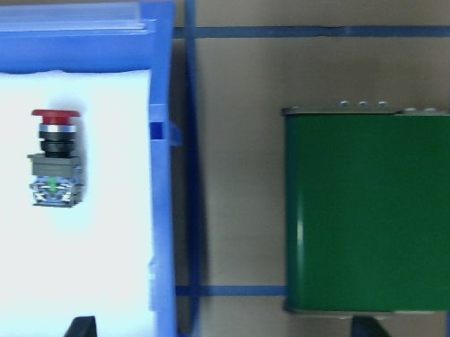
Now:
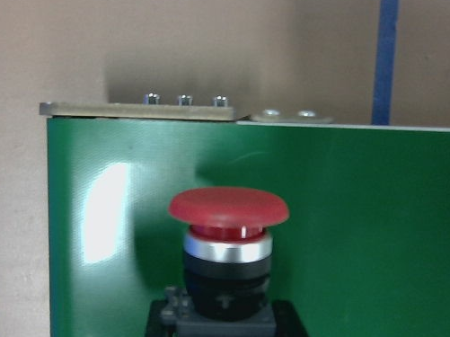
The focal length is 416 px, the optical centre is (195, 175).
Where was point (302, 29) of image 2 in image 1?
[405, 62]
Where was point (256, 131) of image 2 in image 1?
[406, 118]
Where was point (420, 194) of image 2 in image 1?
out of view
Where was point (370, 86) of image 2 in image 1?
[447, 95]
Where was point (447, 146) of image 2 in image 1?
out of view
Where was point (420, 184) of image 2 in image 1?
out of view
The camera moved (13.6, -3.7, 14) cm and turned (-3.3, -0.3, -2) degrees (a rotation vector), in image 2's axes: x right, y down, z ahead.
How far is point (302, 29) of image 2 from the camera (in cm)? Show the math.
Same point in image 1: (405, 62)
Lens distortion: small
With the camera's turn undone = (405, 62) rotated by (3.3, 0.3, 2) degrees = (416, 43)
Shift in x = 416 - 302 = 114 px
Pixels from centre = 416 - 195 = 221 px
Depth = (focal length * move right - pixels from centre * move ahead) / shift = (416 * 13.6 - 221 * 14) / 114 = (5657.6 - 3094) / 114 = 2563.6 / 114 = 22.5 cm
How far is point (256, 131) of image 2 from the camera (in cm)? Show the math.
Same point in image 1: (406, 118)
Lens distortion: small
With the camera's turn undone = (406, 118) rotated by (3.3, 0.3, 2) degrees = (413, 101)
Shift in x = 413 - 256 = 157 px
Pixels from centre = 413 - 195 = 218 px
Depth = (focal length * move right - pixels from centre * move ahead) / shift = (416 * 13.6 - 218 * 14) / 157 = (5657.6 - 3052) / 157 = 2605.6 / 157 = 16.6 cm
